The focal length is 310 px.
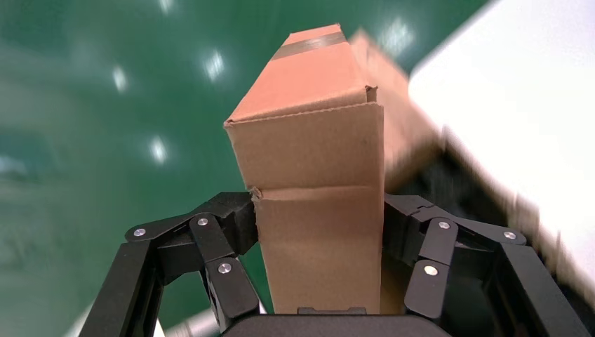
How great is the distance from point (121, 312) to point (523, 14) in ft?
2.157

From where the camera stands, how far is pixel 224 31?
508mm

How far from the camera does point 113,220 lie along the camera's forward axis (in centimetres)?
56.8

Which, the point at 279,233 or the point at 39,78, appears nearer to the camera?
the point at 279,233

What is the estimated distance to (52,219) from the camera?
574mm

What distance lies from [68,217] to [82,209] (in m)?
0.034

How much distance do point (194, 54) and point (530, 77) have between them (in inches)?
22.16

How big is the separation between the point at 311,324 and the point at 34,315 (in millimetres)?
789

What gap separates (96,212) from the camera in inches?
22.33

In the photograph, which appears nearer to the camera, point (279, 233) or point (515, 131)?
point (279, 233)

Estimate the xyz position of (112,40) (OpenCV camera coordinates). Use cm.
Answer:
(-31.7, -22.5, 51.6)

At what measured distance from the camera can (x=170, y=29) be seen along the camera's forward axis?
510 mm

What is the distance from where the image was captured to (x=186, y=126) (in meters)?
0.533

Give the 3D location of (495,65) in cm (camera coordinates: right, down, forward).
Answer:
(33.9, -18.4, 52.2)

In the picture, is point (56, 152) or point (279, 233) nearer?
point (279, 233)

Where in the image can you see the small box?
(318, 211)

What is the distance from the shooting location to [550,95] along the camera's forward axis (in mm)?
494

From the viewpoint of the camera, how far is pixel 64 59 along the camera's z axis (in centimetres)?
52.4
